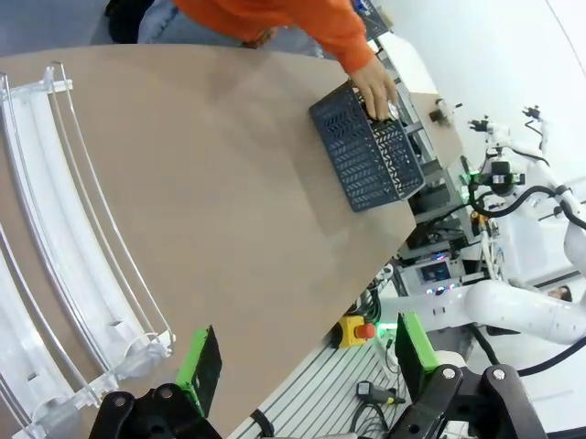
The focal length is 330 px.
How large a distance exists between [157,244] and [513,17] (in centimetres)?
418.0

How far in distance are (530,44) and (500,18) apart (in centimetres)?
44.8

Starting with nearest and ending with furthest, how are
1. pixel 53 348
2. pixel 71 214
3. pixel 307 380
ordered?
pixel 53 348 < pixel 71 214 < pixel 307 380

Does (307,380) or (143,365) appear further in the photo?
(307,380)

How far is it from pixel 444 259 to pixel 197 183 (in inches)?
99.17

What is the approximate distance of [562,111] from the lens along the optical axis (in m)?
2.711

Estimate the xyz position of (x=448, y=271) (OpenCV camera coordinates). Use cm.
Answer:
(126.1, 29.1, 260.8)

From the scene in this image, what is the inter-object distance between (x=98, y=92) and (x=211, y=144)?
0.659ft

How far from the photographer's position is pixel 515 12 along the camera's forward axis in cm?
250.8

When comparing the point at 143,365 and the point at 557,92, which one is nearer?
the point at 143,365

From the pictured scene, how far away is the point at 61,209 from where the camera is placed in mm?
310

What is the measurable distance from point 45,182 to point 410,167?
786mm

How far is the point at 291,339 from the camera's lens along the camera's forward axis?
1.735ft

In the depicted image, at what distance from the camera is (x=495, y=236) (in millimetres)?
2507

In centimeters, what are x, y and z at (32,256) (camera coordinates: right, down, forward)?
(-28.8, 2.1, 27.4)

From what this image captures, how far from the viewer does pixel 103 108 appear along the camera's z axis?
0.375 m

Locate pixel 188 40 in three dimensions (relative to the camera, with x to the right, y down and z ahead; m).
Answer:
(-0.249, -0.440, 0.622)

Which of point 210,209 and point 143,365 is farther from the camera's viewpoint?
point 210,209

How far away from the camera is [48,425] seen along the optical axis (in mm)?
229

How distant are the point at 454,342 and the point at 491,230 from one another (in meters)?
1.440

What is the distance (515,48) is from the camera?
273.8 centimetres

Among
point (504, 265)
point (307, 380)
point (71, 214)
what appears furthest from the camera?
point (504, 265)

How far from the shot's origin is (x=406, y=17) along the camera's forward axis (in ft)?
10.767
